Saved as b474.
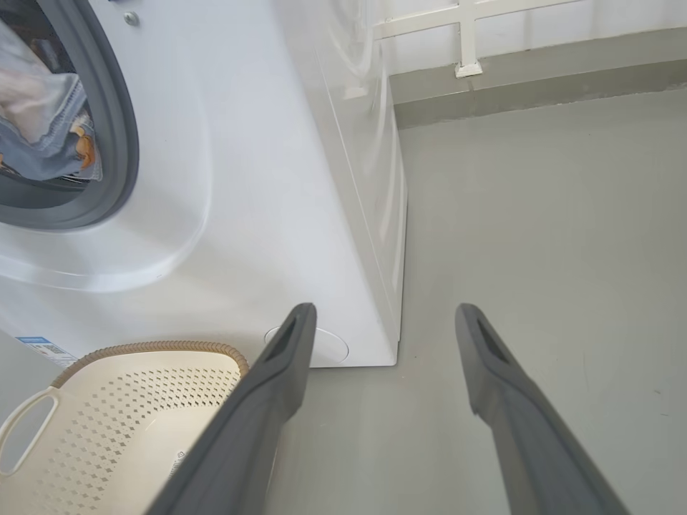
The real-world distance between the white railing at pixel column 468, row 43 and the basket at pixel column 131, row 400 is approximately forty inches.
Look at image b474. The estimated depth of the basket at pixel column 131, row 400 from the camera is twenty inches.
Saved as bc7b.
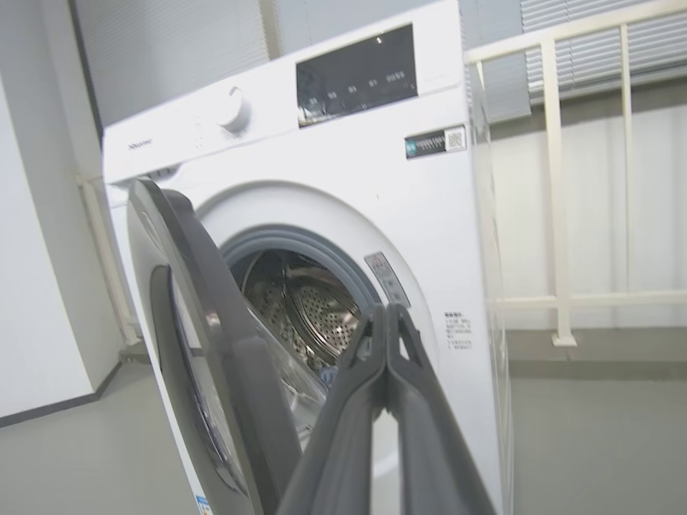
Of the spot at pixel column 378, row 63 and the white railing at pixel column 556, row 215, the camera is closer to the spot at pixel column 378, row 63.
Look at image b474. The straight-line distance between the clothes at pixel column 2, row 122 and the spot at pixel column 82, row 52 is four inches.
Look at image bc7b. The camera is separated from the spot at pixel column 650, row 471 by twenty-six inches.
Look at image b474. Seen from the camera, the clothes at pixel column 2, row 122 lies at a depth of eleven inches.
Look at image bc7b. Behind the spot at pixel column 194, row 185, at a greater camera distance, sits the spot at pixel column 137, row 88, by forty-three inches.
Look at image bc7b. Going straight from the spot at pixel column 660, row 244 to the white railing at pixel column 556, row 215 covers twelve inches.
